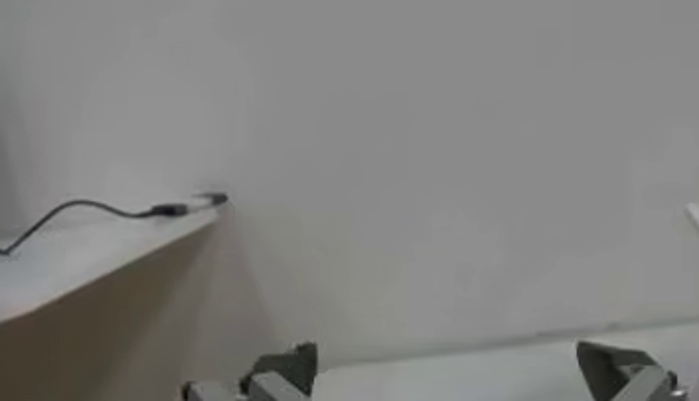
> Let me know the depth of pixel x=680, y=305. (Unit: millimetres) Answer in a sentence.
Pixel x=680, y=305 lies at roughly 668 millimetres from the camera.
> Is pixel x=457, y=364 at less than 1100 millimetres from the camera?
Yes
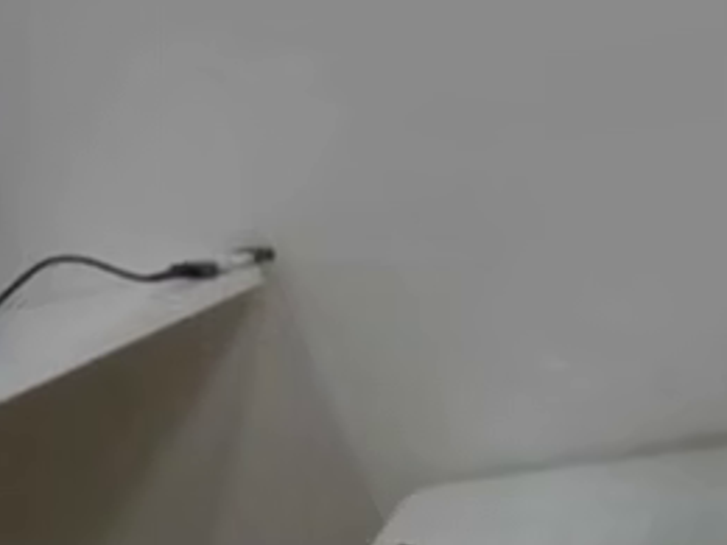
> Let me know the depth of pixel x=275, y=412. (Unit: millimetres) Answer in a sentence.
Pixel x=275, y=412 lies at roughly 820 millimetres from the camera.
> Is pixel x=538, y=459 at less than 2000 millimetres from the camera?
Yes
